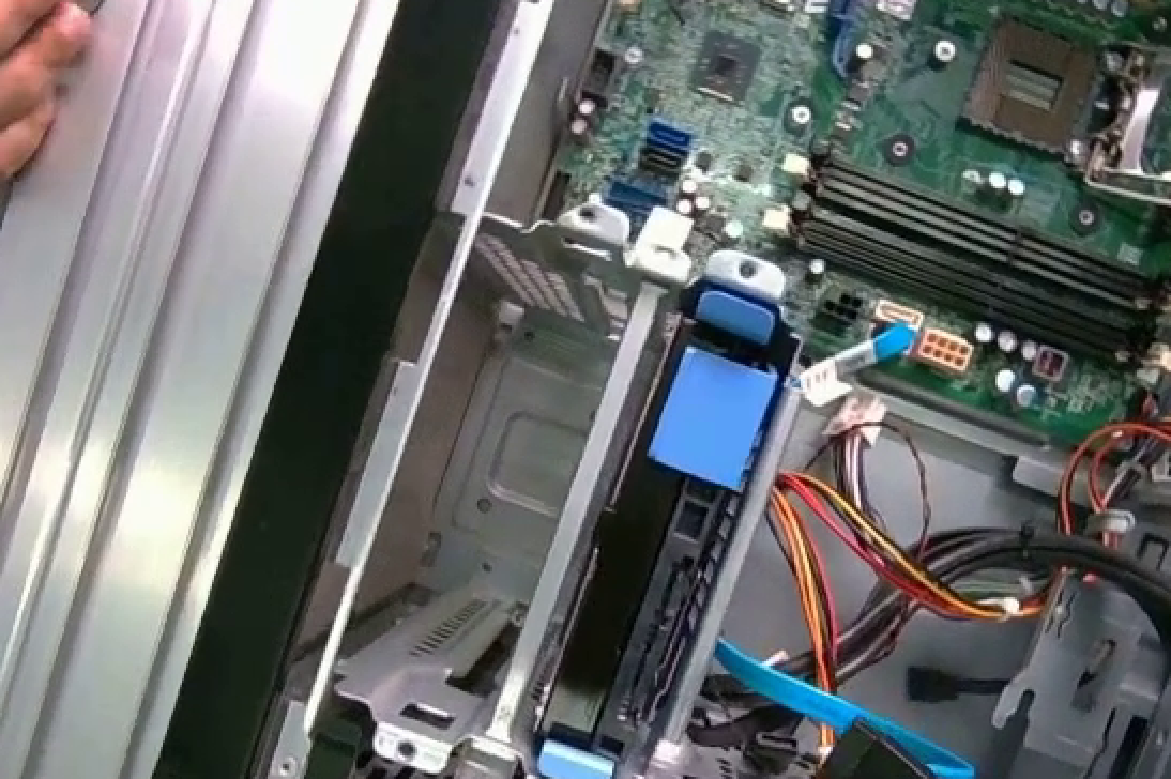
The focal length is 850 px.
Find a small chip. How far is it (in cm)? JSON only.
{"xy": [728, 60], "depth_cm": 31.0}
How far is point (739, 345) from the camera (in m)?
0.18
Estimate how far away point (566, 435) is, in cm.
33.6
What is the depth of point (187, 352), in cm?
34.1
